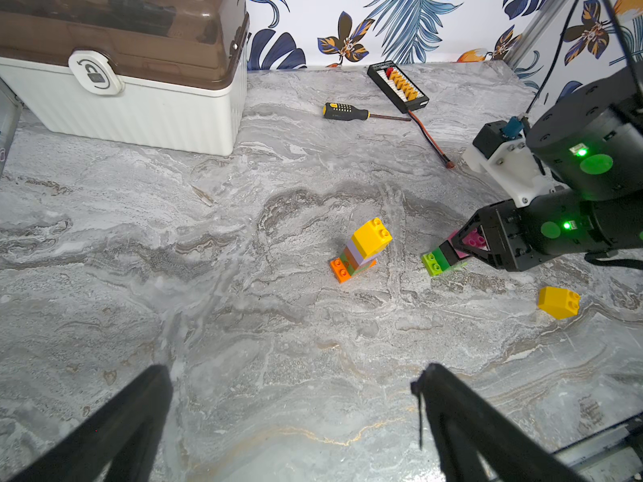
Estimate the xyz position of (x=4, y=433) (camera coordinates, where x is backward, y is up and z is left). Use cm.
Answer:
(-25.3, -18.4, 32.1)

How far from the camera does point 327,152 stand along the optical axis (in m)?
0.497

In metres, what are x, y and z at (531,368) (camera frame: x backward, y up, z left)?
(-0.394, -0.158, -0.277)

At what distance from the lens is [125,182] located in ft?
1.291

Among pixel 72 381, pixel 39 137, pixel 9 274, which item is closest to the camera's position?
pixel 72 381

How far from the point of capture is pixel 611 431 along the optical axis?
0.379 metres

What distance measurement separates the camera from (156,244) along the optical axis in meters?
0.364

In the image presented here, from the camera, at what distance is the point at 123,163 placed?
1.335 ft

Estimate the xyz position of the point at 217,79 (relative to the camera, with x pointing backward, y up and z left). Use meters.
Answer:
(-0.335, 0.199, 0.138)

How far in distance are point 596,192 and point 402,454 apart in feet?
0.986

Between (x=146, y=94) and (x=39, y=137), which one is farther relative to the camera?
(x=39, y=137)

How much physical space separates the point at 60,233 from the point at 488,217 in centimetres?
54.8

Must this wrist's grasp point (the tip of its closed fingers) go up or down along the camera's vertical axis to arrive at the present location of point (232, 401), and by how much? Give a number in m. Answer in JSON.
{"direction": "down", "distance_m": 0.125}

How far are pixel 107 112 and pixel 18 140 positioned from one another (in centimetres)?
18.1

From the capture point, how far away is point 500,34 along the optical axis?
0.719 metres

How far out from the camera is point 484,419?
0.243 ft

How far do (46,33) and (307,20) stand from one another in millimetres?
459

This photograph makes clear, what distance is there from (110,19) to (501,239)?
490 mm

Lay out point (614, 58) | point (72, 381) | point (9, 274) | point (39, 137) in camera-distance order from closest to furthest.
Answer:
1. point (72, 381)
2. point (9, 274)
3. point (39, 137)
4. point (614, 58)

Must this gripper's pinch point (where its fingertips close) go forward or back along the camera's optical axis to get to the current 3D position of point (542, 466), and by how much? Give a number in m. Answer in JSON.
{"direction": "back", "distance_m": 0.035}

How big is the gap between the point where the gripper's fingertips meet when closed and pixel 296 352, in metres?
0.261

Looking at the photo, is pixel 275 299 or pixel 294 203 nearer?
pixel 275 299

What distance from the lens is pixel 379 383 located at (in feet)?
1.139

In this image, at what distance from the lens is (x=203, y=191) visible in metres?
0.414

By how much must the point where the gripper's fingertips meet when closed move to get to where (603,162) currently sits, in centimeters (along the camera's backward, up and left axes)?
(-10.9, 9.8, -20.5)

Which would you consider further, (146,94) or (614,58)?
(614,58)
